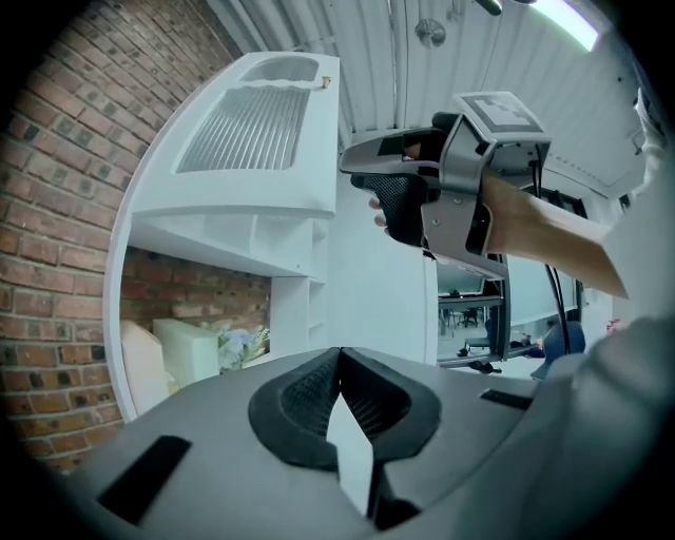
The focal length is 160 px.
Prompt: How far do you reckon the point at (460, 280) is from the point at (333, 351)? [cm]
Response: 212.5 cm

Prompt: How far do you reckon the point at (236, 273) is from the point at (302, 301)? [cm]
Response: 34.2 cm

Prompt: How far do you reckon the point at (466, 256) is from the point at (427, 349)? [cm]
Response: 134.7 cm

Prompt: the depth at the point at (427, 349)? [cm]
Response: 109.3 cm

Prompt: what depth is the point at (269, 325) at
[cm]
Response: 90.3 cm

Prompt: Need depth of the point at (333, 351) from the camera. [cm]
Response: 10.0 cm

